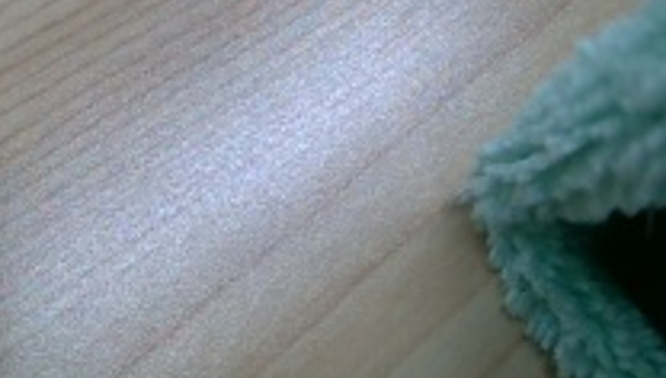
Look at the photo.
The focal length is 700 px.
Question: How far from the camera would you say pixel 94,120 is, in cm? Number only.
Answer: 9.9

Question: How far away from the viewer does pixel 315,187 sit, in cm? Number only.
Answer: 10.2

Question: Which object, pixel 664,334 or pixel 485,72, has more distance to the camera?
Answer: pixel 485,72

Question: Pixel 244,17 — depth, in cm? Number only.
Answer: 10.9

Question: Please report the distance between the lens and pixel 501,184. (Unit: cm) Number only.
Answer: 9.0

Question: Say the depth of pixel 193,280. (Unit: cm) Number only.
Answer: 9.4

